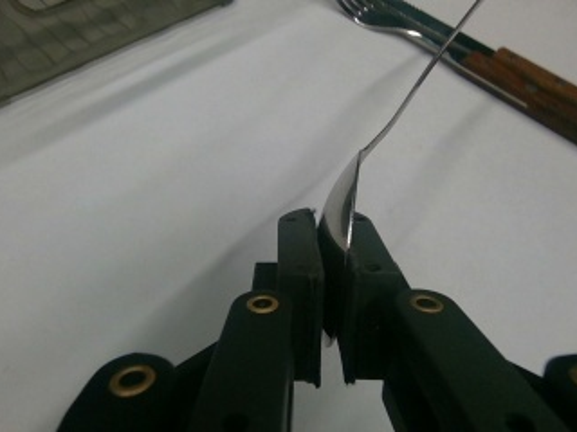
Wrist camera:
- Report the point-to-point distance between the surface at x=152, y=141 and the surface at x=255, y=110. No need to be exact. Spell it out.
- forty-eight millimetres
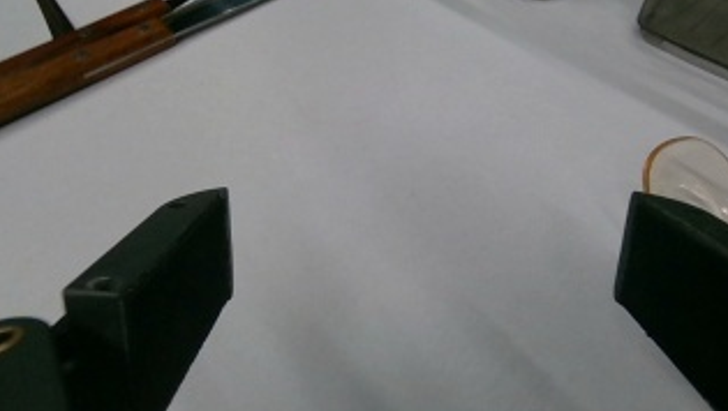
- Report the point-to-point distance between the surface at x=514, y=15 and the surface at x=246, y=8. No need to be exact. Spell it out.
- one hundred twenty-two millimetres
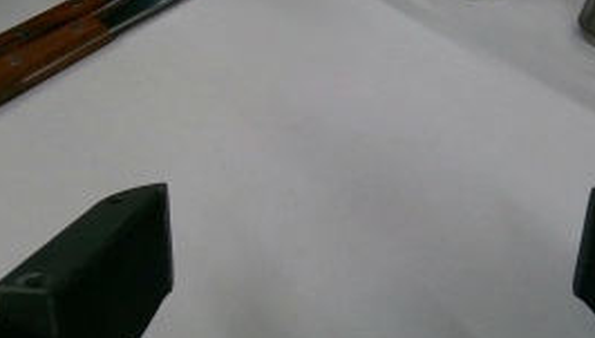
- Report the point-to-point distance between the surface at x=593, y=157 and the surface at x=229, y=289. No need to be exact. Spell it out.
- one hundred twenty-two millimetres
